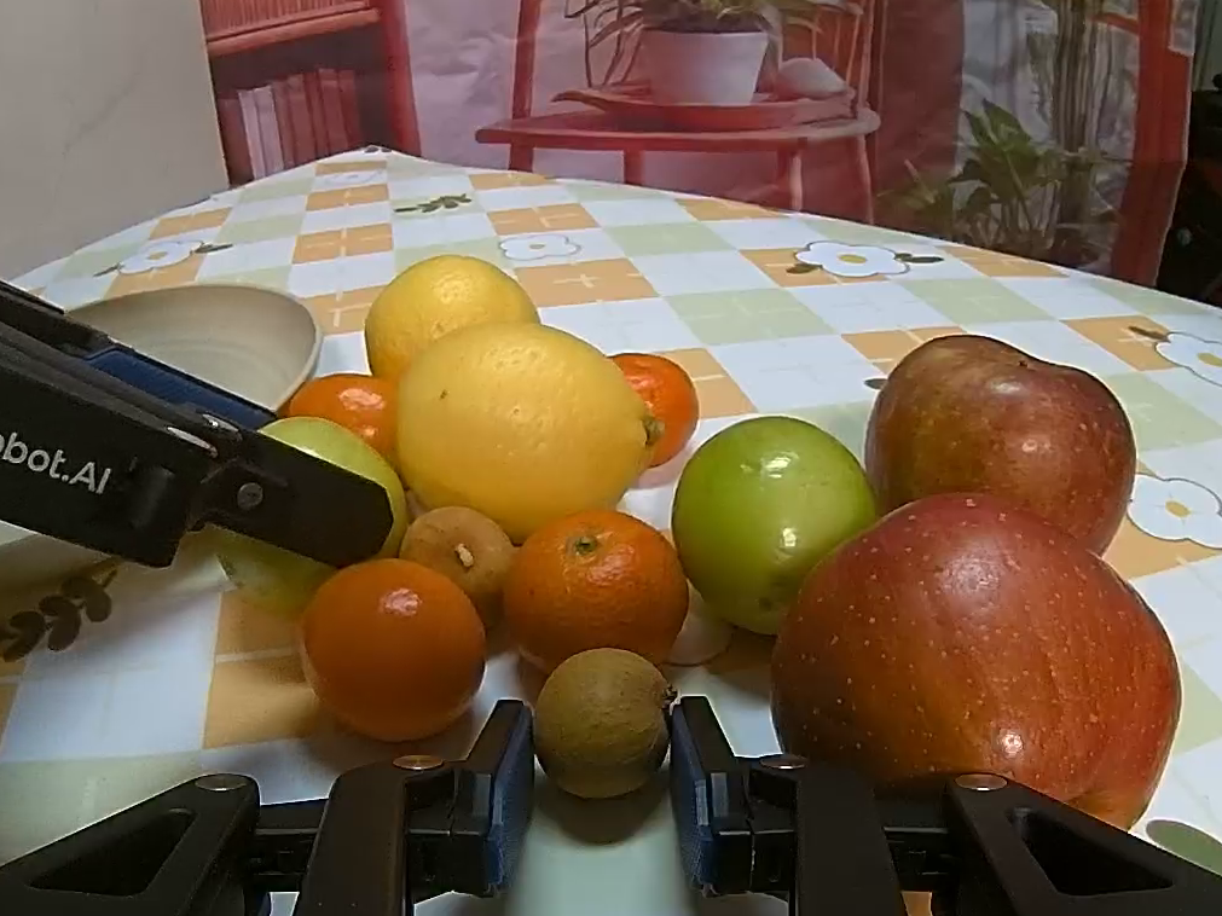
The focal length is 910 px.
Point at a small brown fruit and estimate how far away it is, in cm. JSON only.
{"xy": [603, 722], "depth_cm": 14.1}
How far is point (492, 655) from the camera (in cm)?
19.9
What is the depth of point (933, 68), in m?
0.938
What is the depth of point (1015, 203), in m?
1.047
